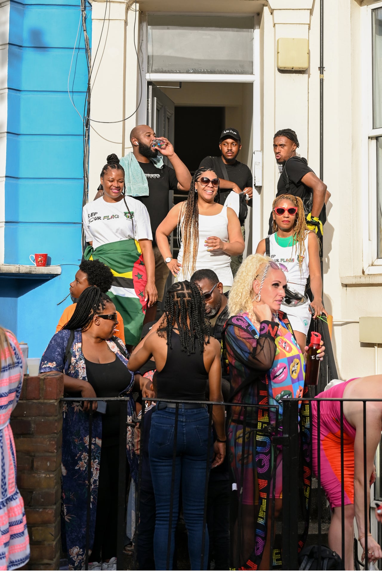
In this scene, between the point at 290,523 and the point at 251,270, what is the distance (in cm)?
198

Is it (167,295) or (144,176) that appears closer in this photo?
(167,295)

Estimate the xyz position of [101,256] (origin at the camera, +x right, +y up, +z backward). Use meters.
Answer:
(-0.77, 0.26, -10.27)

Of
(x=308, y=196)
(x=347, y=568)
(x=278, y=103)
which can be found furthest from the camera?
(x=278, y=103)

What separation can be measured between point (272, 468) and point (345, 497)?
63 centimetres

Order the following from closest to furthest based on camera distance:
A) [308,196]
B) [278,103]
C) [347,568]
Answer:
[347,568] < [308,196] < [278,103]

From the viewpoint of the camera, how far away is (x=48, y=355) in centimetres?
769

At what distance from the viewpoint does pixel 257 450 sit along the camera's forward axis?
7.01 m

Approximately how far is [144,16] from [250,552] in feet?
26.8

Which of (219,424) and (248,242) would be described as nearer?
(219,424)

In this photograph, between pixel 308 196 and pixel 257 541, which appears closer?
pixel 257 541

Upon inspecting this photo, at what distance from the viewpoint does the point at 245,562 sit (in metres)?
7.07

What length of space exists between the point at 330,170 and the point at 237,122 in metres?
7.85

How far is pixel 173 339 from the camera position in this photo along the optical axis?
700 cm

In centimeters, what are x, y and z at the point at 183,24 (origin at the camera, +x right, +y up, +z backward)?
(-9, 306, -1393)

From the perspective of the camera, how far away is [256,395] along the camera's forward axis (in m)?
7.14

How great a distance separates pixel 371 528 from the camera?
11687 millimetres

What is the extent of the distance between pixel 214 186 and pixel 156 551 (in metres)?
4.30

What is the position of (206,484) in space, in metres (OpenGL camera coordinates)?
(0.09, -1.11, -6.75)

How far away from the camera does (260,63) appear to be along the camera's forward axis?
537 inches

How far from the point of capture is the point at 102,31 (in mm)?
12930

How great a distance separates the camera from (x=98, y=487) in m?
7.61

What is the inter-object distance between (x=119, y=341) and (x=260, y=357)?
1.98 metres
